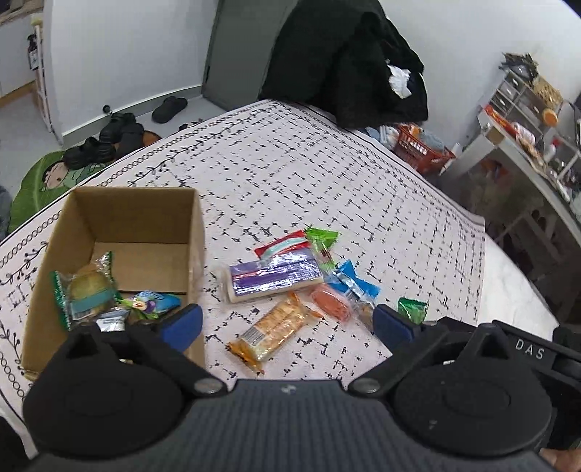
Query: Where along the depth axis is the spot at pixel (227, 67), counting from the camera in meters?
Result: 1.284 m
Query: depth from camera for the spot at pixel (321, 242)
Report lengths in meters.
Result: 0.360 m
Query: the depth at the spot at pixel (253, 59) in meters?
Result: 1.165 m
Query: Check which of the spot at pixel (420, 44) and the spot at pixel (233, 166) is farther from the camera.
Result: the spot at pixel (420, 44)
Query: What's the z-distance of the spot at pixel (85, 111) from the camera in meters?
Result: 0.911 m
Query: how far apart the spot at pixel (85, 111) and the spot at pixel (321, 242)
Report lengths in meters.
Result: 1.318 m
